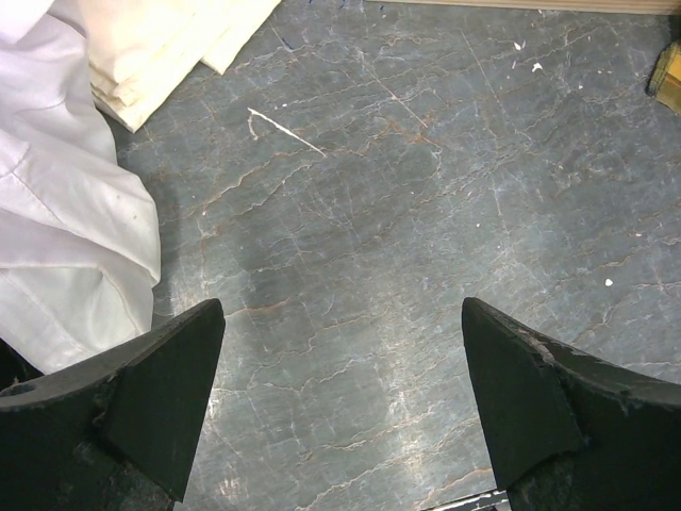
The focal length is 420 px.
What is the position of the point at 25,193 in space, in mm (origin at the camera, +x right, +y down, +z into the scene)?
(-151, -29, 192)

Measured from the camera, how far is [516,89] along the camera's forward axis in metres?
0.360

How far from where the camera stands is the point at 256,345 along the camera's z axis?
1.014 feet

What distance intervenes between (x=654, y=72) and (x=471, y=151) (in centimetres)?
20.8

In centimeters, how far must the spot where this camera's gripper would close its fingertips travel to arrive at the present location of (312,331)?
17.4

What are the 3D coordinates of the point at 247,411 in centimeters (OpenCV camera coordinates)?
(-7.4, 11.6, 30.5)

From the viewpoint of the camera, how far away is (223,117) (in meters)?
0.312

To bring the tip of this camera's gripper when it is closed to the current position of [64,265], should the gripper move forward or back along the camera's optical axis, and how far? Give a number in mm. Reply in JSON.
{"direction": "forward", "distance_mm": 60}

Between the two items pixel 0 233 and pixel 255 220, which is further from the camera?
pixel 255 220

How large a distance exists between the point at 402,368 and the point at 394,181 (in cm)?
15.0

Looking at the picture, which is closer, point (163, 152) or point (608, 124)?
point (163, 152)

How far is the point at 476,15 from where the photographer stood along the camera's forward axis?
35.7 centimetres

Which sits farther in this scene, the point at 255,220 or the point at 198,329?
the point at 255,220

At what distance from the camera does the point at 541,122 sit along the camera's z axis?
1.193ft

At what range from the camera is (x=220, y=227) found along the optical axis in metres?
0.308

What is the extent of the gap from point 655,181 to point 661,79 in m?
0.097

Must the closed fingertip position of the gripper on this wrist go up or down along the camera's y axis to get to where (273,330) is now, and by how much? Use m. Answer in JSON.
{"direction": "down", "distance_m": 0.038}

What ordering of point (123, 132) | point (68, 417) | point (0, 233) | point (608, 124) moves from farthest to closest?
point (608, 124)
point (123, 132)
point (0, 233)
point (68, 417)

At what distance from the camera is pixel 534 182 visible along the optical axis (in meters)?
0.359

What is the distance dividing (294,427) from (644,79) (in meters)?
0.442

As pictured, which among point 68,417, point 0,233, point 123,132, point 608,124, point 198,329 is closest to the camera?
point 68,417

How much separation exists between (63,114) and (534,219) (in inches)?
13.69

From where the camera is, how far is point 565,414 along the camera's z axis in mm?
79

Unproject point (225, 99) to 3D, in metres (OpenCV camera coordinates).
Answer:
(-0.093, -0.118, 0.313)

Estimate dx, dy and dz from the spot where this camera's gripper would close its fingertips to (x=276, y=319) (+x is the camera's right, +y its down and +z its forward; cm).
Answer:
(-5.1, 3.0, 16.3)

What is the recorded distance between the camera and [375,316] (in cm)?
32.7

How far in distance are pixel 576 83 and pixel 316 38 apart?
0.776 ft
